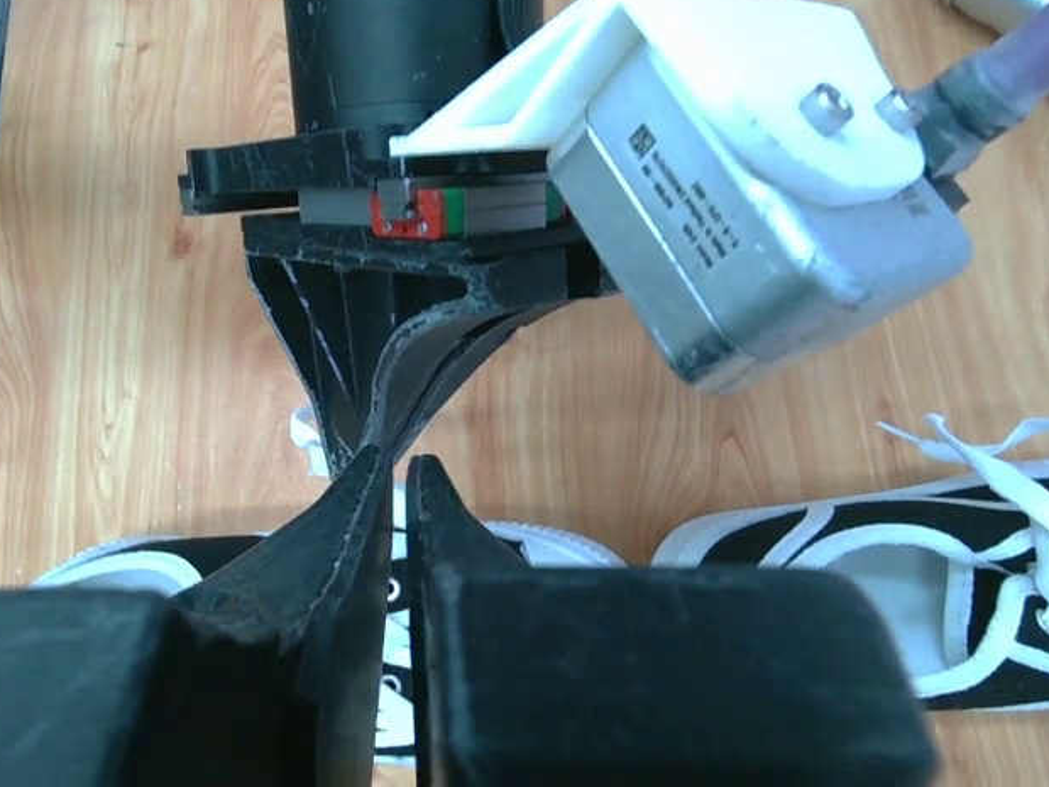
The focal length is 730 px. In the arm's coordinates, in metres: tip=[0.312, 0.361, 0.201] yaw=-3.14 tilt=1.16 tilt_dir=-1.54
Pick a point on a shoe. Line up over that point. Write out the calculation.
Shoe: at (995, 557)
Going straight down, the gripper lands at: (398, 464)
Gap right in the image ≈ 0.185 m
Gap up in the image ≈ -0.015 m
Image right, in the arm's axes = (cos(yaw), sin(yaw)) = (cos(-3.14), sin(-3.14)) = (-1.000, -0.002)
Image up, in the arm's axes = (-sin(yaw), cos(yaw)) = (0.002, -1.000)
Move = gap right · image right + gap up · image up = 0.185 · (-1.000, -0.002) + (-0.015) · (0.002, -1.000) = (-0.185, 0.015) m
Goal = tip + move = (0.312, 0.361) + (-0.185, 0.015) = (0.127, 0.376) m
Distance to move = √((-0.185)² + 0.015²) = 0.186 m
Lined up before moving (within 0.02 m)? 0.186 ≥ 0.02, so no
